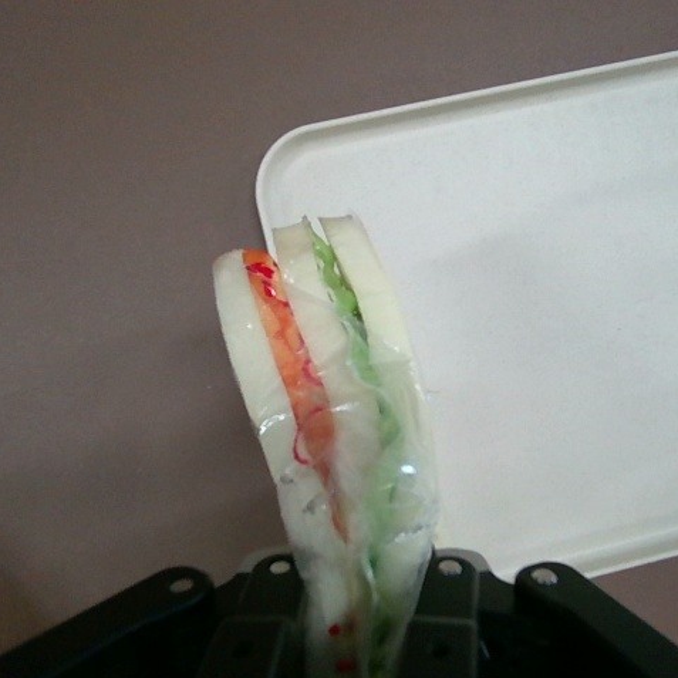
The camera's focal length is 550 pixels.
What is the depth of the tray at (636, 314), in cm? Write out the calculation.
Real size: about 27.3 cm
Edges: (553, 77), (651, 560)
Size in pixels = sqrt((651 - 553)^2 + (560 - 77)^2) = 493 px
Distance = focal length * real size / size in pixels = 550 * 27.3 / 493 = 30.5 cm
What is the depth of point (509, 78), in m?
0.295
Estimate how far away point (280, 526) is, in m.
0.300
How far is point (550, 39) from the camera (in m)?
0.295
